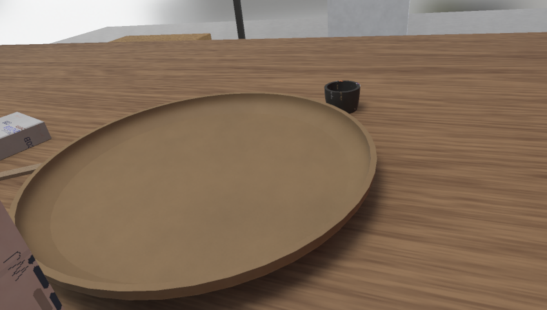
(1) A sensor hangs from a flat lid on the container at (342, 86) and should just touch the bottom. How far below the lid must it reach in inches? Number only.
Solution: 0.7
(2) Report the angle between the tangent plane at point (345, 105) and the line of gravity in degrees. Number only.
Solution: 7
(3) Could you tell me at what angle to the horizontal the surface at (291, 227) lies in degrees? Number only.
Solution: 0
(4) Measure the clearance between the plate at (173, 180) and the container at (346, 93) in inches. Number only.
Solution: 0.7
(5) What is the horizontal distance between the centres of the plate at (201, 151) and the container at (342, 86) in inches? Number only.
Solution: 5.8
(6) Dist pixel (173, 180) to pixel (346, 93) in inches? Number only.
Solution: 6.4
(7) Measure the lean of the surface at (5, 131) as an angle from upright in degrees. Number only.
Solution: 89
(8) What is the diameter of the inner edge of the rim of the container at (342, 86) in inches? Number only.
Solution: 1.1
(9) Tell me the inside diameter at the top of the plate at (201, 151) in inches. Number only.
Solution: 8.8
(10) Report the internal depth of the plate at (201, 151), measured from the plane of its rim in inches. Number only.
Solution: 0.6
